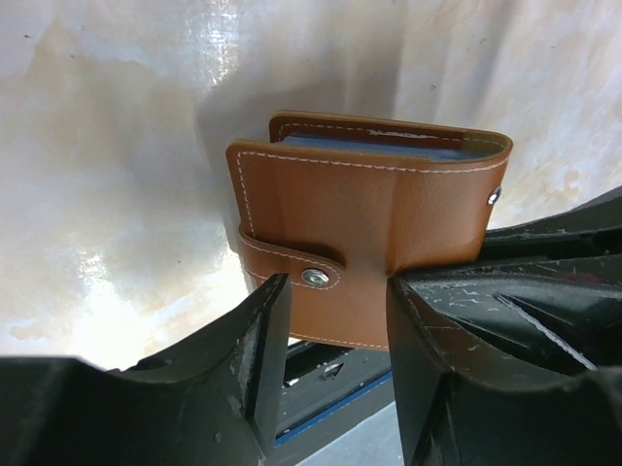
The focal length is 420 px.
Operator: Let me know the depth of the spot at (270, 81).
Robot: 5 inches.
Operator: Find the card holder. Give the pixel, then the depth in inches.
Robot: (363, 209), 5 inches
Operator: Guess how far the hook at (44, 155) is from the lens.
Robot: No hook in view.
